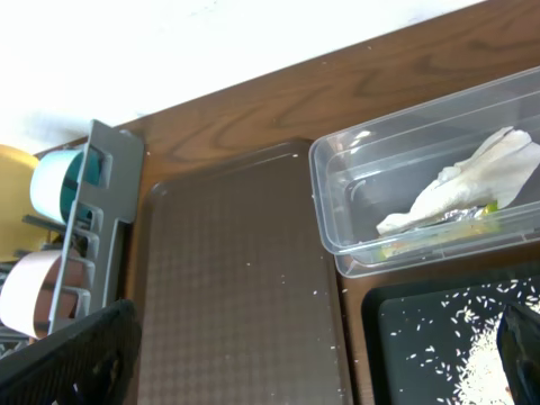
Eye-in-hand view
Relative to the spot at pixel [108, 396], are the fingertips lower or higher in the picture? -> In the picture, the fingertips appear higher than the spot at pixel [108, 396].
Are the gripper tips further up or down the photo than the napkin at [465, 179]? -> In the photo, the gripper tips appear further down.
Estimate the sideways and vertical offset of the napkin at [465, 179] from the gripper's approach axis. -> The alignment correction needed for the napkin at [465, 179] in the gripper frame is 0.159 meters to the right and 0.069 meters down.
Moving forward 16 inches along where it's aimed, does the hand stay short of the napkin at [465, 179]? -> no
